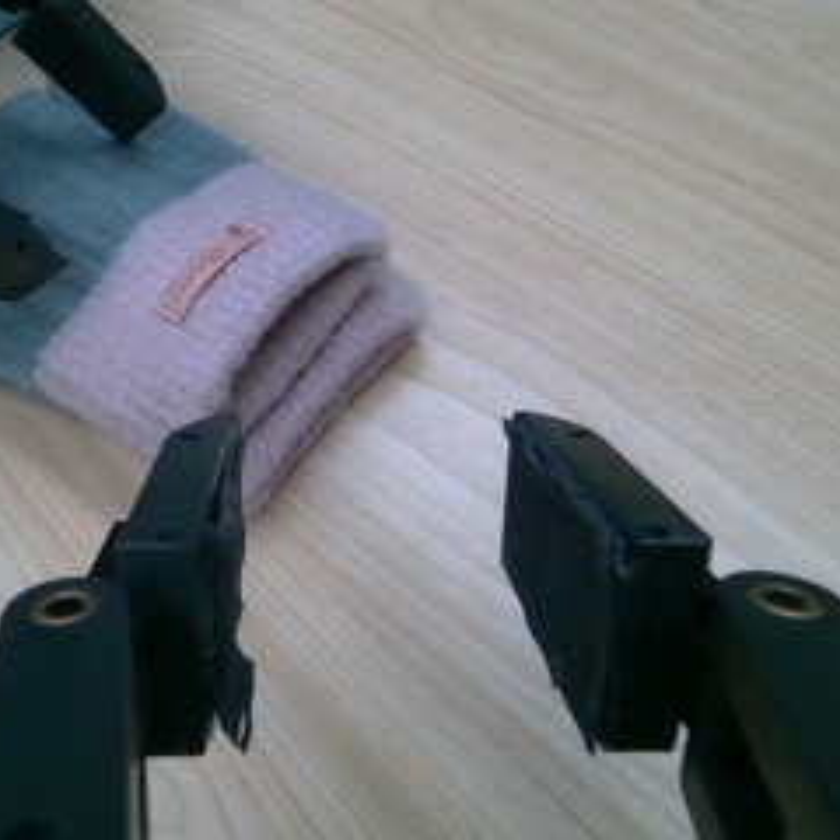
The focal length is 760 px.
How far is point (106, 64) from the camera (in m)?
0.205
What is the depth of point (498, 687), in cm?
16.4
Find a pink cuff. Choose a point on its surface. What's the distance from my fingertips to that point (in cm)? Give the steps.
Where the fingertips would meet: at (369, 478), depth ≈ 11.2 cm
Pink cuff: at (253, 323), depth ≈ 16.3 cm
Forward = object depth − fingertip depth = 16.3 − 11.2 = 5.1 cm
Right of the fingertips ≈ -2.1 cm
Down from the fingertips ≈ -2.9 cm
Total distance = √(forward² + right² + down²) = √(5.1² + (-2.1)² + (-2.9)²) = 6.2 cm
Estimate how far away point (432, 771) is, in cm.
15.7
